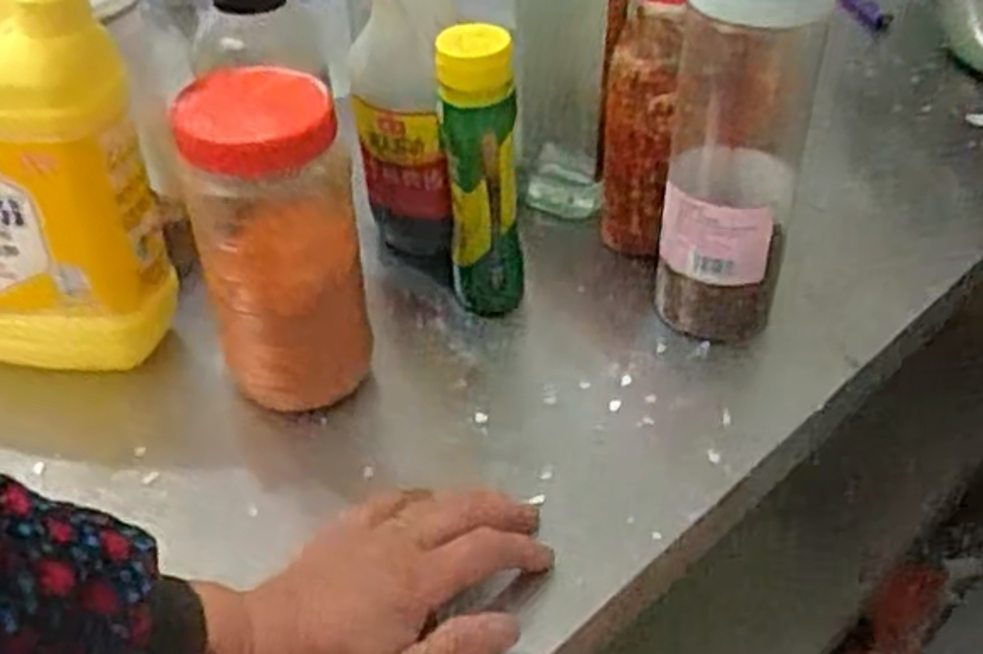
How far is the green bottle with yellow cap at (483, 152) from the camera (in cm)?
59.0
